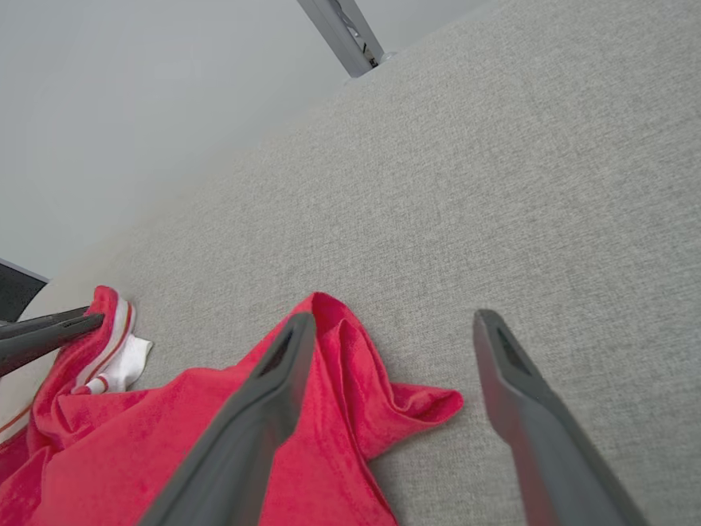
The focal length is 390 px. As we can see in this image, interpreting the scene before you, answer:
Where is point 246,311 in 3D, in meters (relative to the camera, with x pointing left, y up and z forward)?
(0.065, -0.031, 0.255)

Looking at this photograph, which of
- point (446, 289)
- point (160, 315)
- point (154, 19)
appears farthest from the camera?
point (154, 19)

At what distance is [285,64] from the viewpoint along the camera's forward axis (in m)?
0.635

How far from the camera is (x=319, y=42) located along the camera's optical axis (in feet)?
2.000

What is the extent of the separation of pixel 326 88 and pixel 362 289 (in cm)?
54.6

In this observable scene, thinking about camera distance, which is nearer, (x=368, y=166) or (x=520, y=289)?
(x=520, y=289)

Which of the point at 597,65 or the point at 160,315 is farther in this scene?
the point at 160,315

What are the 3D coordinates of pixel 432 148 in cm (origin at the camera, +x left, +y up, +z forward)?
(-5.0, 6.9, 23.9)

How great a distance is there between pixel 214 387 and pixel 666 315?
205 millimetres

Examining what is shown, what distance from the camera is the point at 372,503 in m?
0.143

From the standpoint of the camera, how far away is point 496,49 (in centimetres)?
26.2

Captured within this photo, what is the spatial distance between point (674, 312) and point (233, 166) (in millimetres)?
385

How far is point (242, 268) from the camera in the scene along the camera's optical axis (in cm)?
28.5

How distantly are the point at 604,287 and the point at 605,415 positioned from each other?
0.157ft

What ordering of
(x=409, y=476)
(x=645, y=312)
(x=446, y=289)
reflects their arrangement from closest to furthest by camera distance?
(x=645, y=312) < (x=409, y=476) < (x=446, y=289)

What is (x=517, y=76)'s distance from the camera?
0.233 meters

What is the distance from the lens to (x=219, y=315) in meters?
0.270

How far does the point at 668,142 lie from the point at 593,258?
0.063m

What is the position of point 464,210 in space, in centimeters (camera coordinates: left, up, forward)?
(-5.8, 2.7, 19.8)

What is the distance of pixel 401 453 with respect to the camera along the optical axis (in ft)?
0.510

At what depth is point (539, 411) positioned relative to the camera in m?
0.068

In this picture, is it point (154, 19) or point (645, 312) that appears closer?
point (645, 312)

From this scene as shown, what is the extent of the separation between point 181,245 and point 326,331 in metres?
0.220
